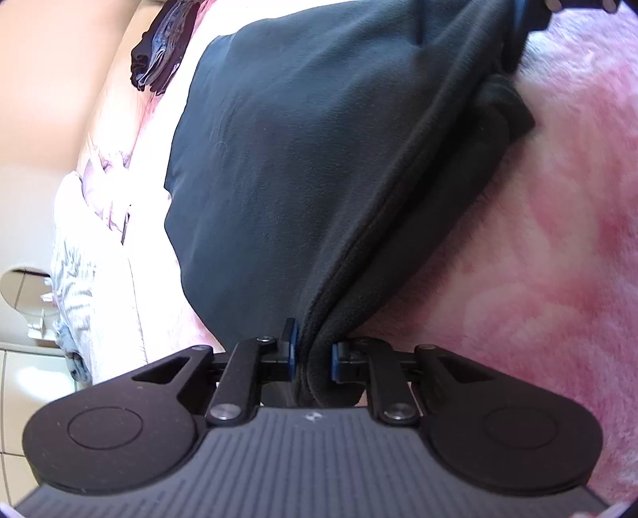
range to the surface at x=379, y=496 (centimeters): 3.8
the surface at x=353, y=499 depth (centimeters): 3.8
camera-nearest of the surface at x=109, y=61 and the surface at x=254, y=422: surface at x=254, y=422
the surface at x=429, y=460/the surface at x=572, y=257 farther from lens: surface at x=572, y=257
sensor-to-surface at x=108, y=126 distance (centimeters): 93.3
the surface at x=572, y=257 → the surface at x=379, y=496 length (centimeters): 10.3
